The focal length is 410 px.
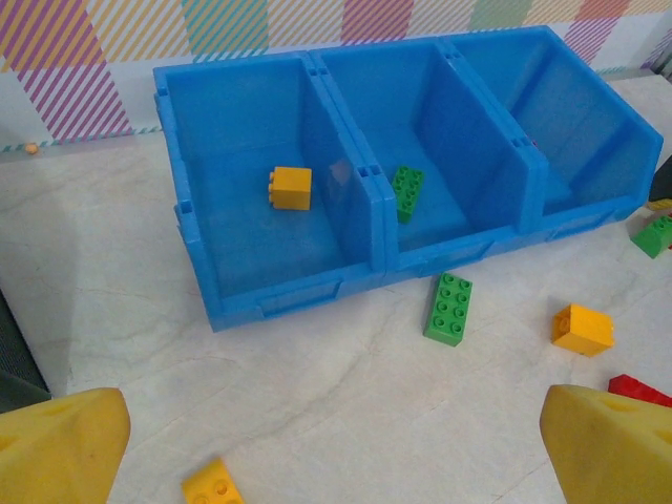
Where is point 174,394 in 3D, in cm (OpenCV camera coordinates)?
(-12.9, 11.7, 34.0)

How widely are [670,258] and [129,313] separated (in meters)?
0.583

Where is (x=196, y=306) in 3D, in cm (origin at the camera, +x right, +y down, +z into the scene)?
(-12.4, 4.9, 38.3)

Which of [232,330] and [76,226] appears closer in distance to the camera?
[232,330]

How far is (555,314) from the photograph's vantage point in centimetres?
41.4

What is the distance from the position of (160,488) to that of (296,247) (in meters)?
0.236

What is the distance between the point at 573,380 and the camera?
14.92 inches

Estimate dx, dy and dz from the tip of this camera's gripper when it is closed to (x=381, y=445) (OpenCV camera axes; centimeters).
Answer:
(4.1, 12.2, 24.2)

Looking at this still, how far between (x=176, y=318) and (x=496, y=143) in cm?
34.4

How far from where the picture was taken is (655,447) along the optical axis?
2.48 inches

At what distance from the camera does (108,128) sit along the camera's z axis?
1.626 feet

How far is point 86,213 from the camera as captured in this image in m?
0.424

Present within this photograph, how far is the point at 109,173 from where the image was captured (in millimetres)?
454

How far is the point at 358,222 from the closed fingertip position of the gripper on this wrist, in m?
0.275

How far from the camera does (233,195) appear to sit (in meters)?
0.450

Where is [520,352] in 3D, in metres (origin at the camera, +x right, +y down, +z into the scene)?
(0.181, 0.094, 0.389)

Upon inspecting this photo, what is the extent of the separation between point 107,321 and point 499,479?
35.8cm

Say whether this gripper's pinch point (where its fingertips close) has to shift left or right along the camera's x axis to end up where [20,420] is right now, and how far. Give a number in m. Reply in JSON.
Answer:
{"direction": "left", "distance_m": 0.057}

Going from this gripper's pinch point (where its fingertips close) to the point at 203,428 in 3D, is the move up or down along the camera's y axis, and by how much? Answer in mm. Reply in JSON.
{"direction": "down", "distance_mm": 105}

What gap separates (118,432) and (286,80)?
1.332 feet

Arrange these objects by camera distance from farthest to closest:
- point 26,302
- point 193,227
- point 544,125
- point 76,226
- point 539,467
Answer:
1. point 544,125
2. point 76,226
3. point 26,302
4. point 539,467
5. point 193,227

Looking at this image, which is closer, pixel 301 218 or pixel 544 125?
pixel 301 218

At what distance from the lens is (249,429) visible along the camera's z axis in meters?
0.331

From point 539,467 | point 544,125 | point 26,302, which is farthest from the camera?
point 544,125

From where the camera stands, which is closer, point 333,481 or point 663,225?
point 333,481

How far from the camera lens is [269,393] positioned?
348mm

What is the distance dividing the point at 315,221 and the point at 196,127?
0.162m
